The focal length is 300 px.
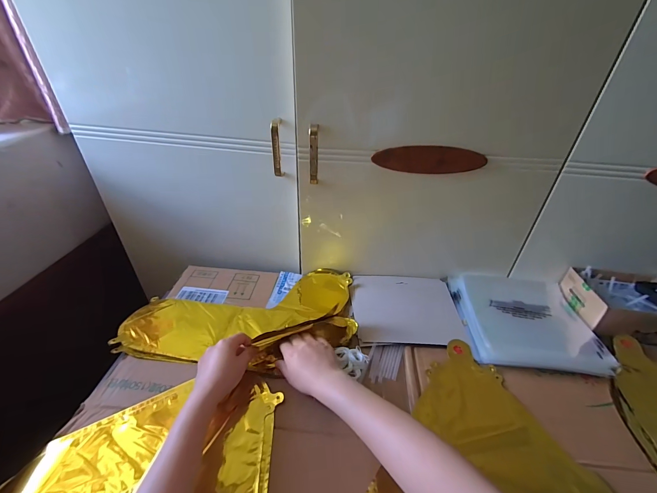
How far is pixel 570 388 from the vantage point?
0.487 m

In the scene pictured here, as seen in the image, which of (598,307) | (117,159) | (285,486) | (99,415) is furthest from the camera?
(117,159)

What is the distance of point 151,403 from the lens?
0.445m

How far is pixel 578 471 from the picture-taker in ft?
1.304

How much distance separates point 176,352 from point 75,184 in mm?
571

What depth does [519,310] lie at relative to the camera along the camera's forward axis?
1.994ft

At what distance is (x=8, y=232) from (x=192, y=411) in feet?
2.155

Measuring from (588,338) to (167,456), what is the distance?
717 mm

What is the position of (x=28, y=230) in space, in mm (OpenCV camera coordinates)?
(-688, -37, 696)

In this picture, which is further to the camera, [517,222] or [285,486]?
[517,222]

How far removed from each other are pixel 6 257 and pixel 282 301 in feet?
2.015

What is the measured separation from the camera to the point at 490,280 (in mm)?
677

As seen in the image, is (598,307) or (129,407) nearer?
(129,407)

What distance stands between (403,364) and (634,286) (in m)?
0.552

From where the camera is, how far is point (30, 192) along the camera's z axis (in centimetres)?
68.3

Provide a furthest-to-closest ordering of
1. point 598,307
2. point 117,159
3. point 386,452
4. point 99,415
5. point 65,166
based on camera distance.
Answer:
point 65,166 → point 117,159 → point 598,307 → point 99,415 → point 386,452

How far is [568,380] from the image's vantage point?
0.501m

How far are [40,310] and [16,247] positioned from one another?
170 mm

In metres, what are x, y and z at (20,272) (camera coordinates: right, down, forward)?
(-0.707, 0.058, 0.695)

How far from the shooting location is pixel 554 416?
0.448m

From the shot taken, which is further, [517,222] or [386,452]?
[517,222]

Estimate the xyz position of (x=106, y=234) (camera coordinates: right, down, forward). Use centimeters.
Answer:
(-63.0, -3.5, 85.9)

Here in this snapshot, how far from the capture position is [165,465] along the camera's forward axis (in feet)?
1.011
